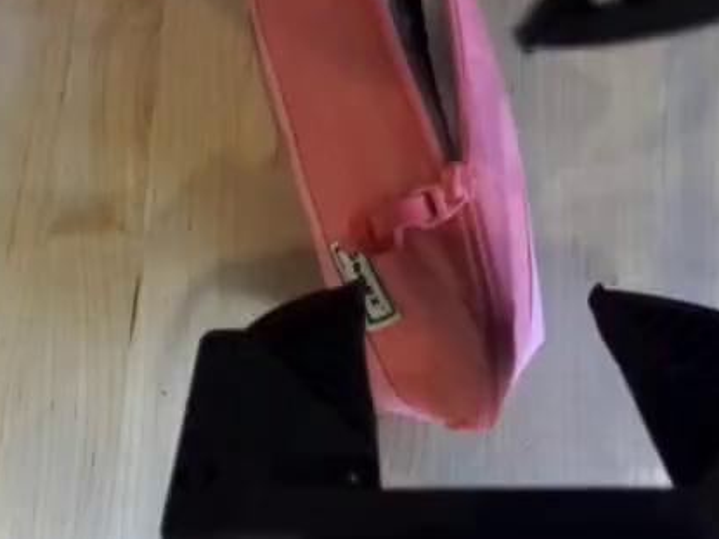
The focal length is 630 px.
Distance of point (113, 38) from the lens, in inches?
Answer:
12.1in or so.
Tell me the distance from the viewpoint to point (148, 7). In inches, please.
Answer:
It's 12.2in away.
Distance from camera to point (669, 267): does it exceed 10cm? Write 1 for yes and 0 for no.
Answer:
1
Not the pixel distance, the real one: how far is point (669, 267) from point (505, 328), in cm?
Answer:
I get 11.0cm.
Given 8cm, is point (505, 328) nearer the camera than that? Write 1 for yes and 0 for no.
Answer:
0
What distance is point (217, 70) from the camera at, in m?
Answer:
I'd say 0.301m.
